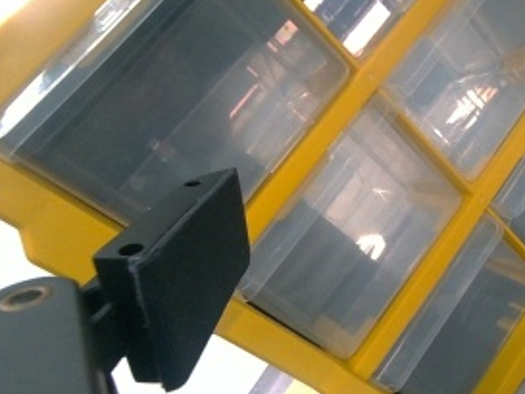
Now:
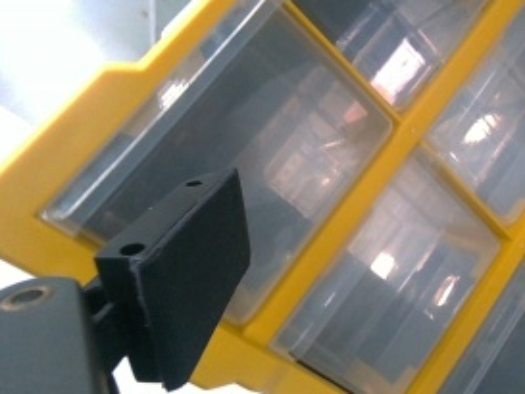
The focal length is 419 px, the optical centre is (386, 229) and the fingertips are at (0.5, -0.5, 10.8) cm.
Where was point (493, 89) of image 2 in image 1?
[453, 38]
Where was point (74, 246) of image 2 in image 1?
[9, 172]
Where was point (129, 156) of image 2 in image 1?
[66, 82]
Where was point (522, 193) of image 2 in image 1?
[484, 148]
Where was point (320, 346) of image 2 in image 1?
[272, 291]
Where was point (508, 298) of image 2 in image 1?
[468, 253]
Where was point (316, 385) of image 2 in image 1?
[271, 328]
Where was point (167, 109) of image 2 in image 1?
[105, 35]
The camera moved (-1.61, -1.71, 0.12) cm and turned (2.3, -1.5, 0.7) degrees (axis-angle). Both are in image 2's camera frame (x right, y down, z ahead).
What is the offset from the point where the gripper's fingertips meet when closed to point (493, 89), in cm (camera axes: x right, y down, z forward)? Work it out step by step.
In image 1: (453, 38)
Lens distortion: small
With the camera's turn undone = (453, 38) rotated by (-2.3, 1.5, -0.7) degrees = (461, 56)
Shift in y = 56 - 89 = -33 px
Pixels from centre = 56 - 229 = -173 px
Depth = (focal length * move down - pixels from centre * move ahead) / shift = (419 * (-1.71) - (-173) * 0.12) / (-33) = (-716.49 - (-20.76)) / (-33) = -695.73 / (-33) = 21.1 cm
Right of the camera = (x - centre x) * depth / focal length = (493 - 386) * 21.1 / 419 = 5.4 cm
Down from the camera = (y - centre y) * depth / focal length = (89 - 229) * 21.1 / 419 = -7.1 cm
From the fingertips = (right, down, depth) - fingertips = (5.4, -7.1, 21.1) - (0.5, -0.5, 10.8) = (4.9, -6.6, 10.3) cm
Between the fingers? no
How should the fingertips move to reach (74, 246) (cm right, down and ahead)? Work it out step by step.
In image 1: (9, 172)
Lens distortion: small
With the camera's turn undone = (9, 172) rotated by (-2.3, 1.5, -0.7) degrees = (29, 195)
Shift in y = 195 - 246 = -51 px
Pixels from centre = 195 - 229 = -34 px
Depth = (focal length * move down - pixels from centre * move ahead) / shift = (419 * (-1.71) - (-34) * 0.12) / (-51) = (-716.49 - (-4.08)) / (-51) = -712.41 / (-51) = 14.0 cm
Right of the camera ~ -10.6 cm
Down from the camera ~ 0.6 cm
From the fingertips = (right, down, depth) - fingertips = (-10.6, 0.6, 14.0) - (0.5, -0.5, 10.8) = (-11.1, 1.1, 3.2) cm
Between the fingers? no
